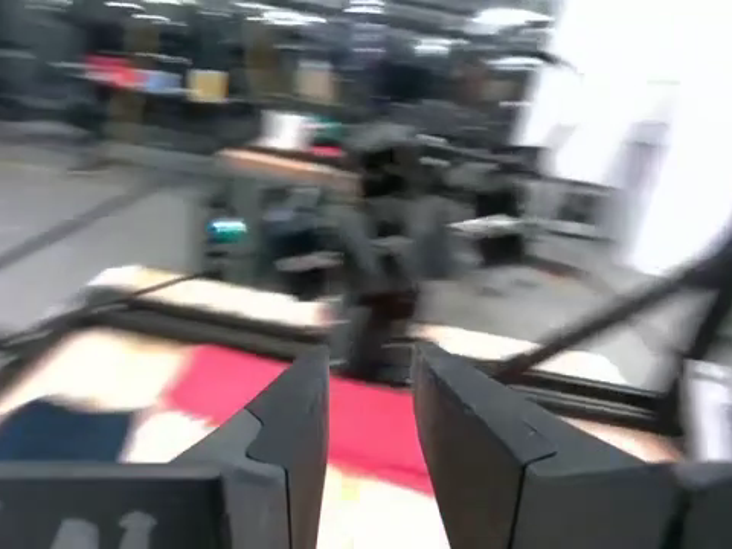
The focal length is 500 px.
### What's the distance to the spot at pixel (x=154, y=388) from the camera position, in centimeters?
I'd estimate 49.6 cm.

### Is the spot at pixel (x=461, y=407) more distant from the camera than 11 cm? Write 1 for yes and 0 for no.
0

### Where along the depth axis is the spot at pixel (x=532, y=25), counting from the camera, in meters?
The depth is 3.876 m.

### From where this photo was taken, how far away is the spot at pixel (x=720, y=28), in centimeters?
The spot at pixel (x=720, y=28) sits about 367.4 cm away.

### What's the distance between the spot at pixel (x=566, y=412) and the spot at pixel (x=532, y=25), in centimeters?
The distance is about 399.6 cm.

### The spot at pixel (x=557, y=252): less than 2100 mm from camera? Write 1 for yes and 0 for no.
0

